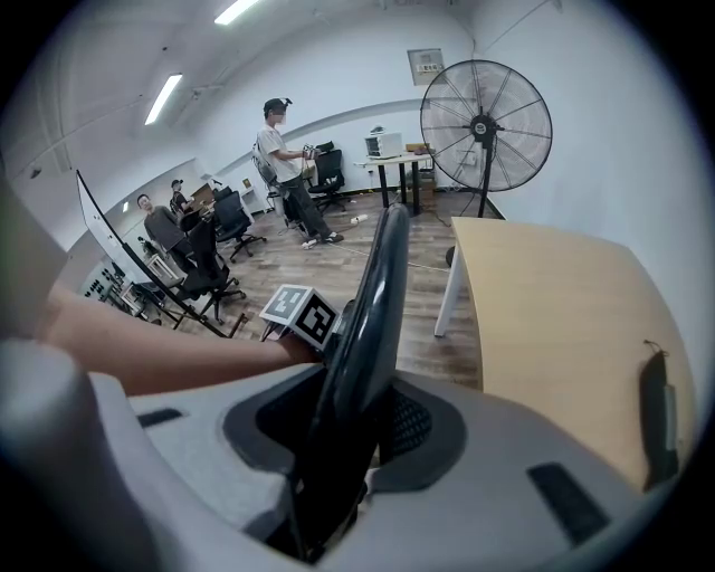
Report the depth value at the surface at (x=253, y=289).
[A] 7.6 meters
[B] 15.4 meters
[C] 1.8 meters
[D] 3.7 meters
C
Let me check the distance from the surface at (x=350, y=257) to the standing person located at (x=284, y=168).
[A] 1.2 meters
[B] 2.1 meters
A
Which is further into the scene, the standing person located at (x=284, y=168) or the surface at (x=277, y=267)?
[A] the surface at (x=277, y=267)
[B] the standing person located at (x=284, y=168)
A
How far off is the surface at (x=495, y=246) from whoever took this picture?
[A] 0.7 meters
[B] 0.4 meters
B
I'd like the distance from the camera to the surface at (x=468, y=230).
[A] 0.8 meters
[B] 0.5 meters
B
Measure the surface at (x=342, y=256) to the surface at (x=495, y=246), straight line.
[A] 0.7 meters
[B] 1.0 meters
[C] 1.6 meters
[D] 2.4 meters
C
